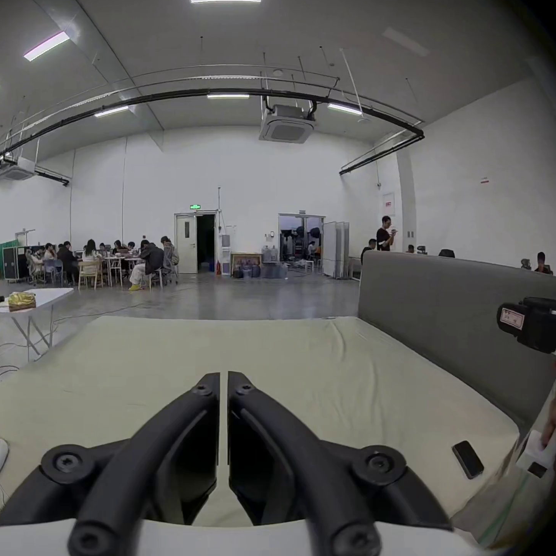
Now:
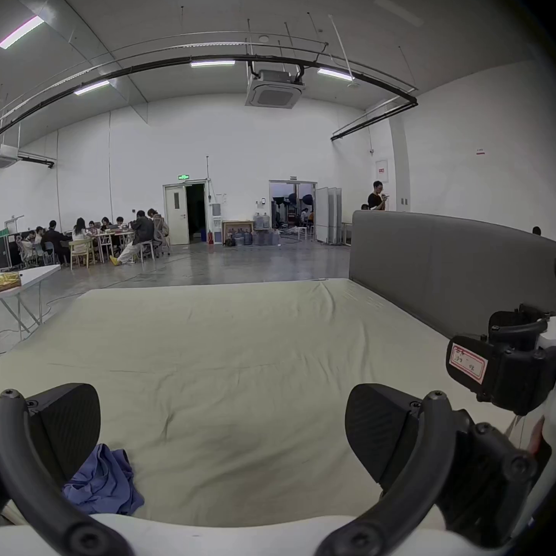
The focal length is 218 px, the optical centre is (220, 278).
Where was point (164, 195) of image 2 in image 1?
[175, 223]
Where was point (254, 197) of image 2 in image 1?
[263, 230]
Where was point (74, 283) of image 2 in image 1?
[81, 304]
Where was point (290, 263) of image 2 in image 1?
[297, 297]
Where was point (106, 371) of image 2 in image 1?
[124, 403]
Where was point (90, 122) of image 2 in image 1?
[107, 145]
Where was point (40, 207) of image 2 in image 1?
[52, 224]
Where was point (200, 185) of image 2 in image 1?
[211, 216]
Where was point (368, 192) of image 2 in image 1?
[377, 227]
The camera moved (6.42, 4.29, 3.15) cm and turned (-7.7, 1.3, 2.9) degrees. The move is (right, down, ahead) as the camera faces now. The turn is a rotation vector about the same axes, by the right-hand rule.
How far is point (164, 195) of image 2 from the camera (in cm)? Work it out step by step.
In image 1: (175, 223)
Lens distortion: small
Corrected for the turn = (175, 223) rotated by (7.7, -1.3, -2.9) degrees = (164, 193)
Disparity in y = 193 - 195 = -2 px, too small to triangulate
Estimated depth ≈ 679.6 cm
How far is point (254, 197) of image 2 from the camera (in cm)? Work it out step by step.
In image 1: (263, 230)
Lens distortion: small
Corrected for the turn = (263, 230) rotated by (7.7, -1.3, -2.9) degrees = (256, 196)
Disparity in x = 256 - 254 = 2 px, too small to triangulate
Estimated depth ≈ 683.6 cm
